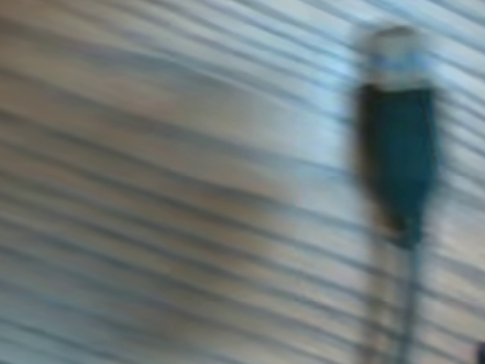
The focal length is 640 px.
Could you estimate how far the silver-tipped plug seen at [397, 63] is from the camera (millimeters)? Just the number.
146
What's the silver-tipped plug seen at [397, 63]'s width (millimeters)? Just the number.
14
